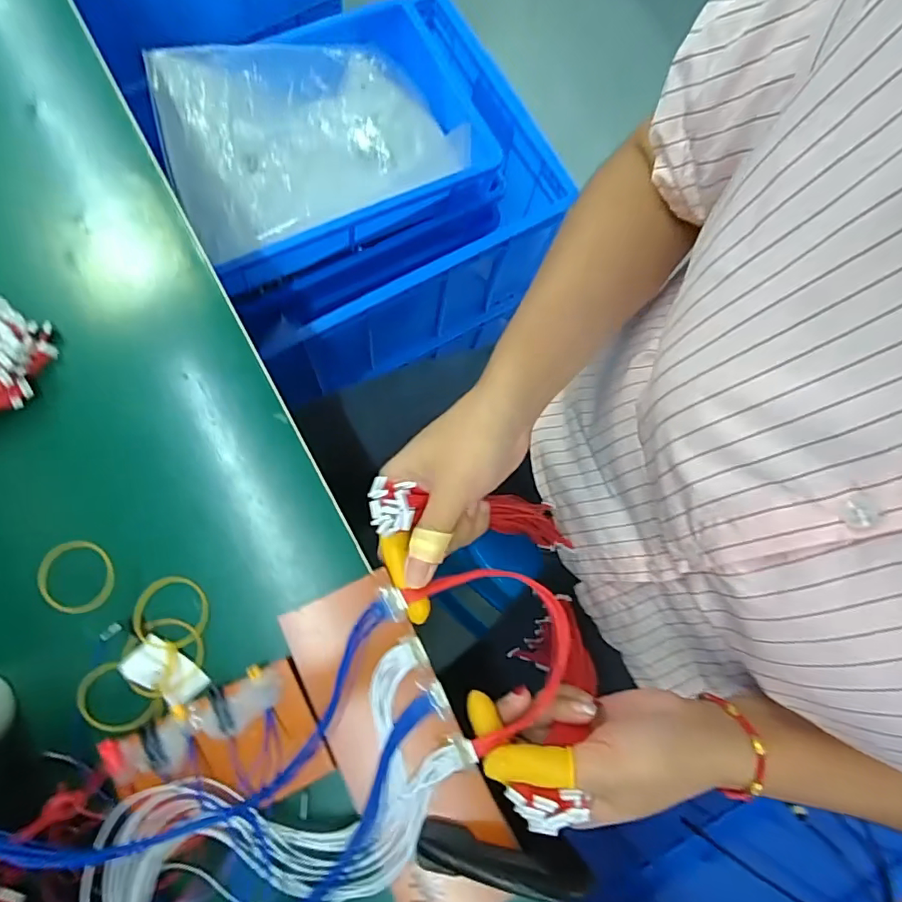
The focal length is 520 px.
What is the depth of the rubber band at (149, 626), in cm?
32.9
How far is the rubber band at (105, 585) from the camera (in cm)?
33.6
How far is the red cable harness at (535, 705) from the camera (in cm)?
32.4
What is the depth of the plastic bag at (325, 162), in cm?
67.0
